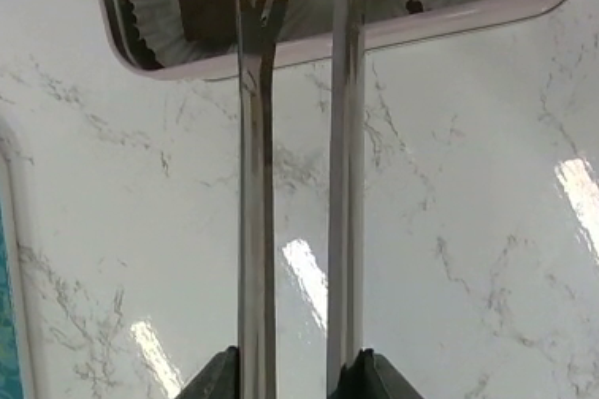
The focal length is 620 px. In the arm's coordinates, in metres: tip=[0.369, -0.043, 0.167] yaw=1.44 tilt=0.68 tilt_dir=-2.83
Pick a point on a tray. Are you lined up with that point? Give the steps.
Tray: at (414, 22)
Spot straight below the gripper: (409, 244)
Gap right in the image ≈ 0.008 m
Gap up in the image ≈ 0.089 m
Image right, in the arm's axes = (cos(yaw), sin(yaw)) = (cos(1.44), sin(1.44)) = (0.130, 0.991)
Image up, in the arm's axes = (-sin(yaw), cos(yaw)) = (-0.991, 0.130)
Move = gap right × image right + gap up × image up = 0.008 × (0.130, 0.991) + 0.089 × (-0.991, 0.130) = (-0.087, 0.019) m
New position = tip + move = (0.369, -0.043) + (-0.087, 0.019) = (0.282, -0.024) m
Distance to move = √((-0.087)² + 0.019²) = 0.089 m
Lined up (within 0.02 m)? 0.089 ≥ 0.02, so no
